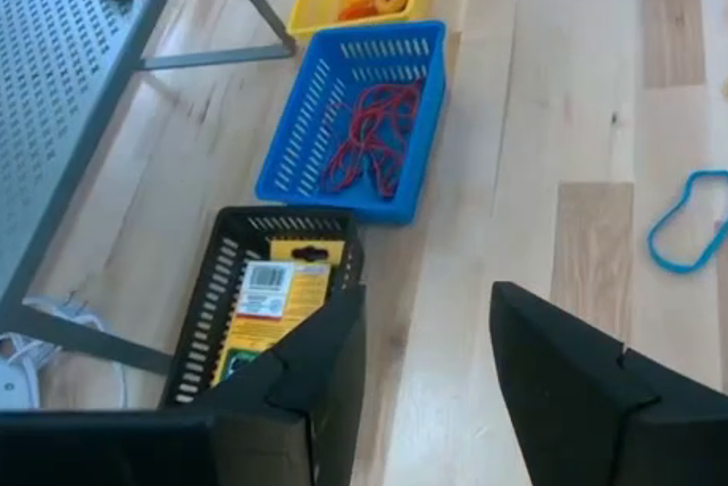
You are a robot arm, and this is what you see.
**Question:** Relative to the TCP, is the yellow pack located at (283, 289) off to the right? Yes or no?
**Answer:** No.

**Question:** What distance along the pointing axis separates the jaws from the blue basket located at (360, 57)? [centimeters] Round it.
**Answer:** 34 cm.

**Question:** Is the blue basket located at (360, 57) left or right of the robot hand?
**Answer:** Left.

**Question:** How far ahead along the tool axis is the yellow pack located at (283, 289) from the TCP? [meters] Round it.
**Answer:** 0.23 m.

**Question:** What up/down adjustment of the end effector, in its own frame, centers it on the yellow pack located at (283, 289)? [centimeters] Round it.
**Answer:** 12 cm down.

